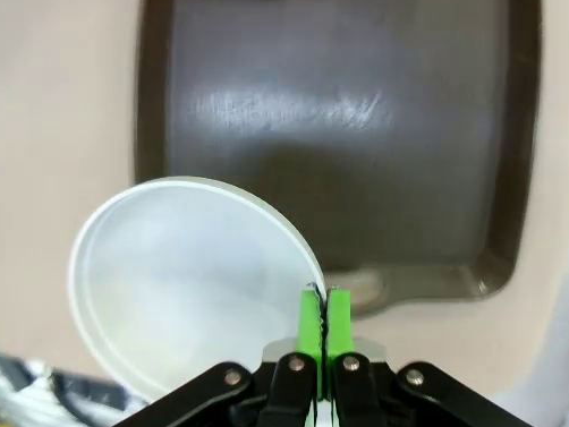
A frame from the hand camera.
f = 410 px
What's farther from the viewpoint: the bowl near <195, 279> or point <295, 95>? Tell me briefly.
point <295, 95>
what depth is the tray near <348, 148> at
(Unit: millimetres) Tell me briefly.
289 millimetres from the camera.
Give me the range from the camera to point <238, 295>. (Unit: millimetres) Tell me briefly.
174 millimetres or so.
What's the length of the vector from the tray near <348, 148> to point <295, 95> in millimetres? Tell me briefly.
54 millimetres
How far is point <548, 420> from me, looking through this camera in millimetres? Tell me briefly.
The camera is 1466 millimetres from point <548, 420>.
